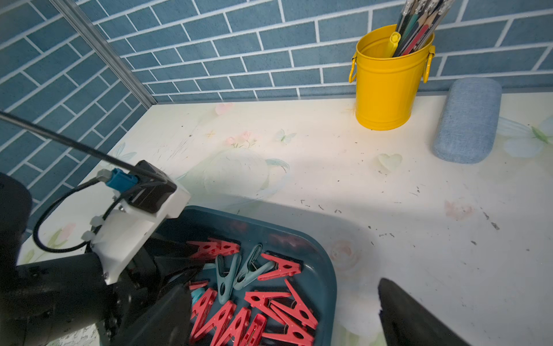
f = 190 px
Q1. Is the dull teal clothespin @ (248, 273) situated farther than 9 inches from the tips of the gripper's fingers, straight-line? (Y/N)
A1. N

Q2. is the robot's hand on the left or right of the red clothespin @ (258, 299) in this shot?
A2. right

